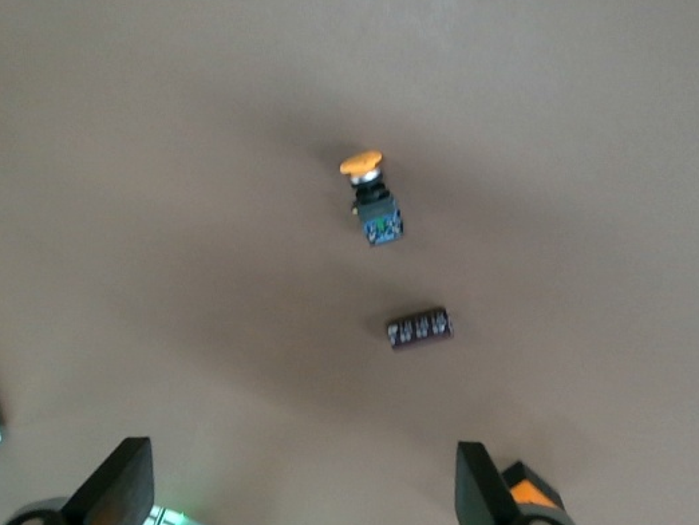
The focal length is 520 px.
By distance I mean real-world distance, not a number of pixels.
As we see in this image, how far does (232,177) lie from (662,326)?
1.445ft

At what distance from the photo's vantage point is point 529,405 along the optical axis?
0.548m

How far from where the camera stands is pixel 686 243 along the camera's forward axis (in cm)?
47.3

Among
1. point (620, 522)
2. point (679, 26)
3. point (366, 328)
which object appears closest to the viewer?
point (679, 26)

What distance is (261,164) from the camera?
1.601 ft

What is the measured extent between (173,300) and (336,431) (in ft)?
0.765

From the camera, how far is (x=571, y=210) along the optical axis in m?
0.474

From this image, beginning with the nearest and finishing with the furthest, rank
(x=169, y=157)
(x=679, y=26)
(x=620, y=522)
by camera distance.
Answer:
(x=679, y=26) → (x=169, y=157) → (x=620, y=522)

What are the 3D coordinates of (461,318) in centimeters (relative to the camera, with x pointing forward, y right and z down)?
(52.2, 11.2, 5.6)

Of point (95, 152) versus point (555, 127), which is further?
point (95, 152)

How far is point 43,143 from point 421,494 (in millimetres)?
558

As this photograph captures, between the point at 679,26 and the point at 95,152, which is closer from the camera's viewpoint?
the point at 679,26

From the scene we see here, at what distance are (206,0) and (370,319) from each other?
331 mm

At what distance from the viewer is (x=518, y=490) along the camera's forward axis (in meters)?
0.542

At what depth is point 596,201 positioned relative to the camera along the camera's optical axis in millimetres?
469

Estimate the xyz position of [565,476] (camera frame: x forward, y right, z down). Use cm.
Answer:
(57.6, 24.1, 23.9)

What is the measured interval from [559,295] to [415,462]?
25.0cm

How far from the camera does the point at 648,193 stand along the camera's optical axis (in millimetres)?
462

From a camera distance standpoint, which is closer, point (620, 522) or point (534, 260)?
point (534, 260)

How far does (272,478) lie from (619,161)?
1.670 feet

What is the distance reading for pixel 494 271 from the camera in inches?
19.74

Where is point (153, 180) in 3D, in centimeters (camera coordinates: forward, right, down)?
(50.4, -19.2, -8.1)

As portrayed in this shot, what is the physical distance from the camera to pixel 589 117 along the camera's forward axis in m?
0.444
